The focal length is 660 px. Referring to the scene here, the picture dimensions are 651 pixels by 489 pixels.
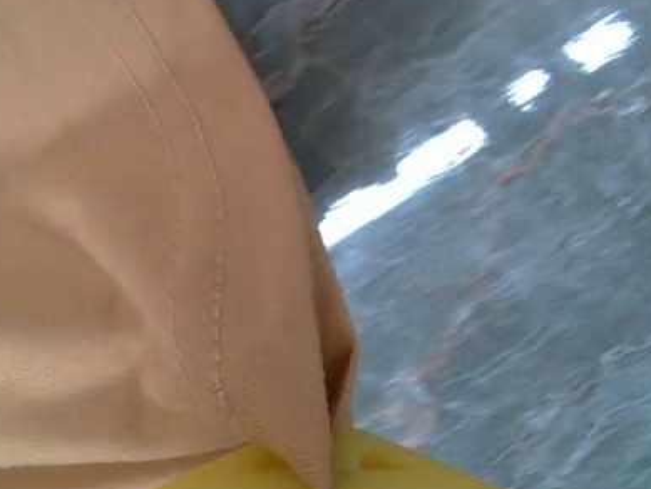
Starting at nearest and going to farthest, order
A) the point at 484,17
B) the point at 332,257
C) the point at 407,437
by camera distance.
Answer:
the point at 484,17 → the point at 332,257 → the point at 407,437

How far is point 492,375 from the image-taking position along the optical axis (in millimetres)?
148

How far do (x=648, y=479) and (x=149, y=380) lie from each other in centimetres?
12.6

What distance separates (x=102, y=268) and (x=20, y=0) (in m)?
0.049

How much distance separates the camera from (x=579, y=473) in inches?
6.50

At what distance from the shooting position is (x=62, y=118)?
0.371ft

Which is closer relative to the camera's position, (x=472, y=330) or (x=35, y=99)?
(x=35, y=99)

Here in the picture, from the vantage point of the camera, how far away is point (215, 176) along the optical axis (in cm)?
10.8

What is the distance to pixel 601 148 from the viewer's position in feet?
0.391

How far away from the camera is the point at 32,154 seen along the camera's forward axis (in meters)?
0.117

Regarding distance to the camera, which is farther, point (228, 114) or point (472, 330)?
point (472, 330)

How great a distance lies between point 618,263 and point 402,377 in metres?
0.052

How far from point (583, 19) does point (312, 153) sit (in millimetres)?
52

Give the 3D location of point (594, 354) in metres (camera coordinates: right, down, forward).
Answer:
(0.060, 0.024, 0.145)

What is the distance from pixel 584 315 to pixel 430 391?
0.038m

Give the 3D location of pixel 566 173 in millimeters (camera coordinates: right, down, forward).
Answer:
(45, -13, 122)

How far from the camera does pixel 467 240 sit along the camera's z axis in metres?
0.129

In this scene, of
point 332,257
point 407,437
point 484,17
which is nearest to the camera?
point 484,17

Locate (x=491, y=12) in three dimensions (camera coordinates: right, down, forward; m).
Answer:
(0.027, -0.038, 0.106)

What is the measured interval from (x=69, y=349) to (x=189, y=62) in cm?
6.2

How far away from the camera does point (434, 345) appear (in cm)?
14.3

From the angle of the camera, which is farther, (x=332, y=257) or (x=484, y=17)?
(x=332, y=257)

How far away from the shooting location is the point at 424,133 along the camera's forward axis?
117 mm
